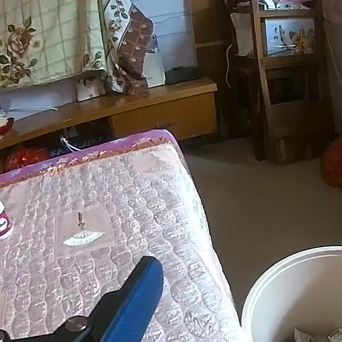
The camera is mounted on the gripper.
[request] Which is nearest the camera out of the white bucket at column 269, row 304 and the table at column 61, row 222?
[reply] white bucket
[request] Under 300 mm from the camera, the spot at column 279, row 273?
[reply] nope
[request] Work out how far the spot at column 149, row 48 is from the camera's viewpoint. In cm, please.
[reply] 164.2
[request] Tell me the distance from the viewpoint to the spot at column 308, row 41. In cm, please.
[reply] 131.4
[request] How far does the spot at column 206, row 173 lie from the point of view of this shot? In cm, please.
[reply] 153.6
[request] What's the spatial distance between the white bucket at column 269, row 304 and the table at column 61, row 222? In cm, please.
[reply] 37.6
